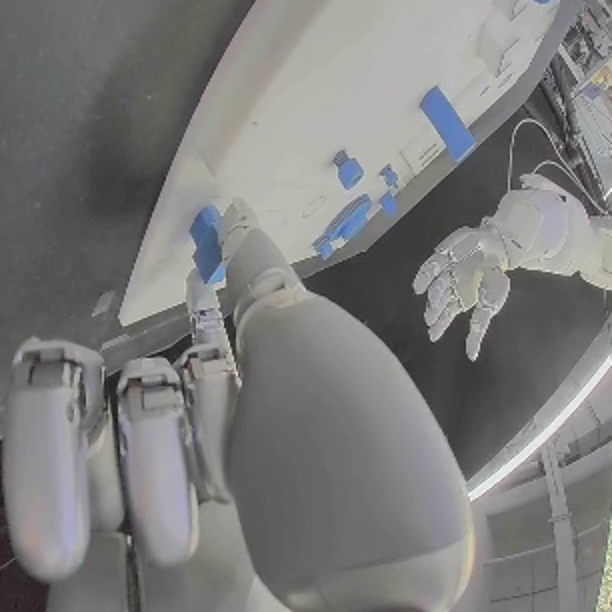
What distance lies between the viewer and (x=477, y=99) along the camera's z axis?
0.746 ft

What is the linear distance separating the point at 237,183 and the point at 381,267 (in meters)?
1.01

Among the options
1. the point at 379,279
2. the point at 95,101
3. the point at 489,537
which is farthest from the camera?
the point at 489,537

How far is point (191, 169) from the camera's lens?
9.1 cm

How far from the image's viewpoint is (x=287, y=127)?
9.7cm

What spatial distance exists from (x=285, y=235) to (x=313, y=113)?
132 millimetres

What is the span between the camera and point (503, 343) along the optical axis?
1.11 metres

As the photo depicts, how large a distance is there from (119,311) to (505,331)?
143.1 centimetres

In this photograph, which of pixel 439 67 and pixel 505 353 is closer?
pixel 439 67

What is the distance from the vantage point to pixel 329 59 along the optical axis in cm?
7.5

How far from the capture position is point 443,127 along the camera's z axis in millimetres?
140

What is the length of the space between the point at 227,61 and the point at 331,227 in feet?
0.77

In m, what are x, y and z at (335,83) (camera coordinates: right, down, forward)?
(0.012, -0.066, 0.088)

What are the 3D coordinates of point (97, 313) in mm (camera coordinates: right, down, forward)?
(-124, 2, 131)

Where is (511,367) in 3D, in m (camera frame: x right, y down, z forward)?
(1.013, 0.219, 1.116)

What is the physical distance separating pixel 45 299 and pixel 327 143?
5.86 inches

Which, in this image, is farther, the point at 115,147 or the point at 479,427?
the point at 479,427

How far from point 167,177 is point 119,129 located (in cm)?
3.1

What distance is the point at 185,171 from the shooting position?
9.0cm

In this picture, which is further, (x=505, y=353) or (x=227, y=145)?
(x=505, y=353)

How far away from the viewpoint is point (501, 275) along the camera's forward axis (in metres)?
0.32

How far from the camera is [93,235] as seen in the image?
0.286 feet

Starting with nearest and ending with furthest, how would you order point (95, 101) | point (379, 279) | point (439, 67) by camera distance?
point (95, 101) < point (439, 67) < point (379, 279)
